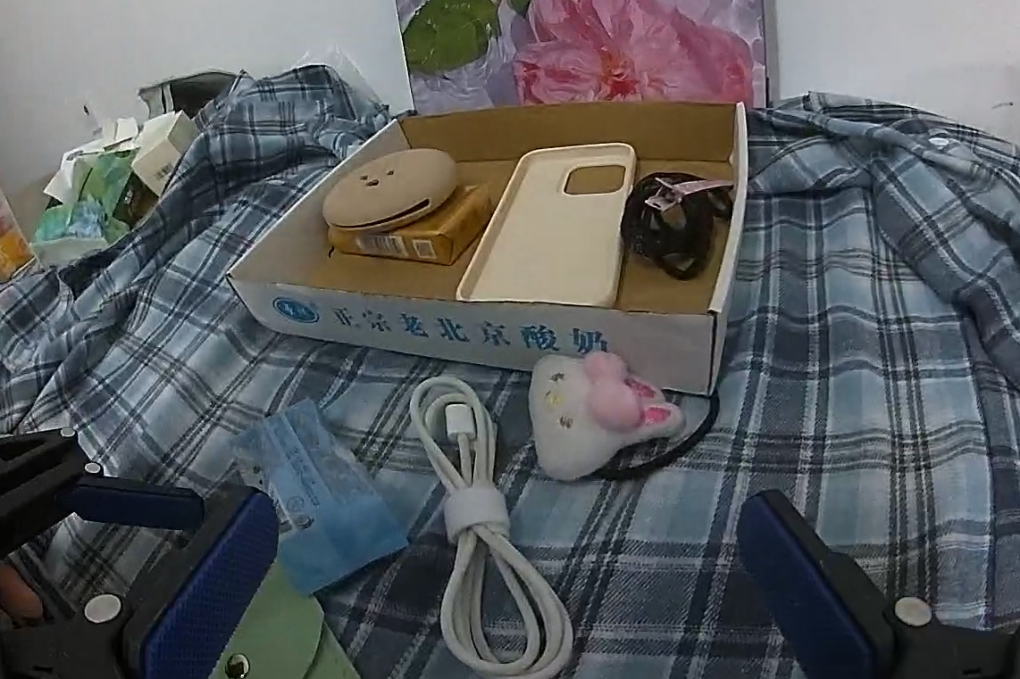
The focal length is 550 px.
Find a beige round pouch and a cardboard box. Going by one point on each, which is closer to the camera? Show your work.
Beige round pouch: pixel (390, 187), depth ≈ 29.6 cm
Cardboard box: pixel (488, 318), depth ≈ 19.7 cm
Depths: 19.7 < 29.6
Answer: cardboard box
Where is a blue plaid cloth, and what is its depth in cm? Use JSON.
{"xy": [907, 406], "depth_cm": 15.8}
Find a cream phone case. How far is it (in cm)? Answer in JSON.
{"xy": [550, 225], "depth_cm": 28.4}
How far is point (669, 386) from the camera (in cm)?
18.5
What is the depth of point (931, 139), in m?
0.222
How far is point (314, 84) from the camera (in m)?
0.475
